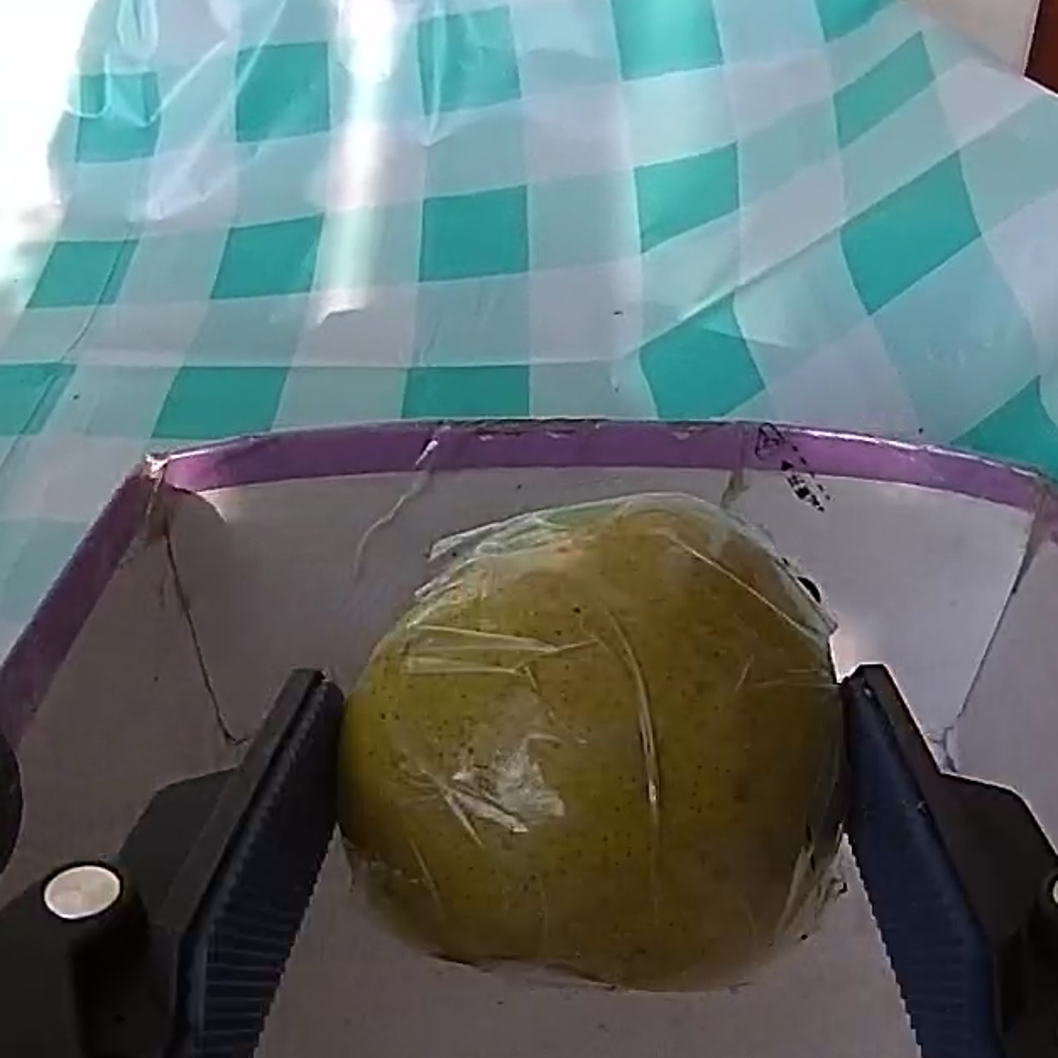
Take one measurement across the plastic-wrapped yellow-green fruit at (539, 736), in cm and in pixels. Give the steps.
Actual span ≈ 5.3 cm
Edges: (344, 727), (840, 750)
Apparent span = √((840 − 344)² + (750 − 727)²) = 497 px
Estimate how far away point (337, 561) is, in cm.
27.6
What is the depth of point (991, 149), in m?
0.36
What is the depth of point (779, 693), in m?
0.10
